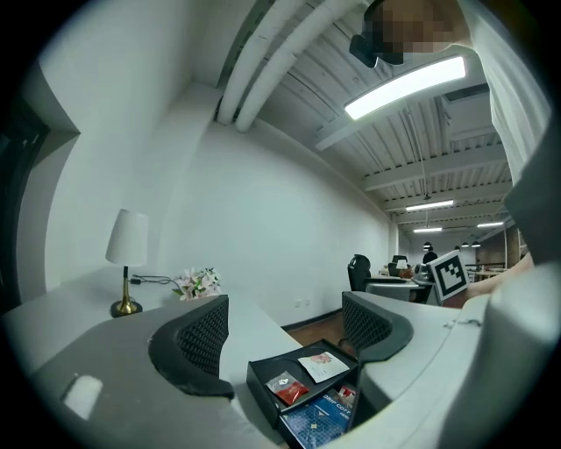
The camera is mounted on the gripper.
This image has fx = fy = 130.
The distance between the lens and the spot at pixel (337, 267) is 1.93 m.
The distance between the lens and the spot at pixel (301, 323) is 1.47 m.
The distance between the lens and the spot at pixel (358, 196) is 2.43 m.
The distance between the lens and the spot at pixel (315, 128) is 1.62 m.
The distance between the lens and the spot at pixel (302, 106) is 1.31 m.
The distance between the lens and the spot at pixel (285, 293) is 1.40 m.
